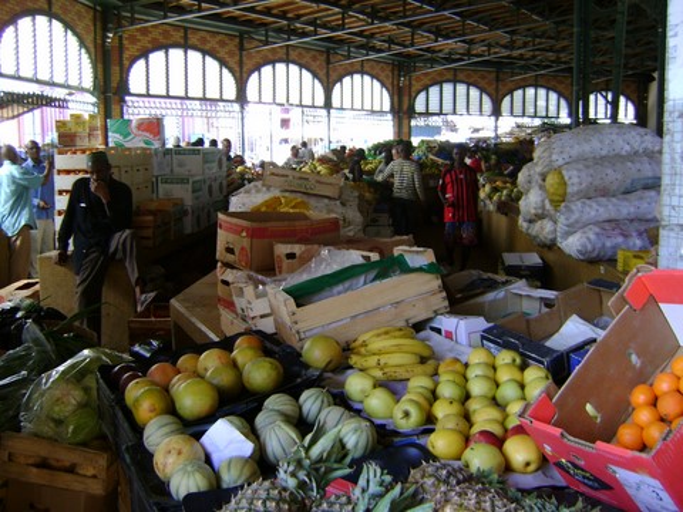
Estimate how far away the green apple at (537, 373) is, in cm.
239.1
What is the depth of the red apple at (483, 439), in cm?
205.5
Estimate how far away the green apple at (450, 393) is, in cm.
241.0
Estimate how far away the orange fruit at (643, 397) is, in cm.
201.2
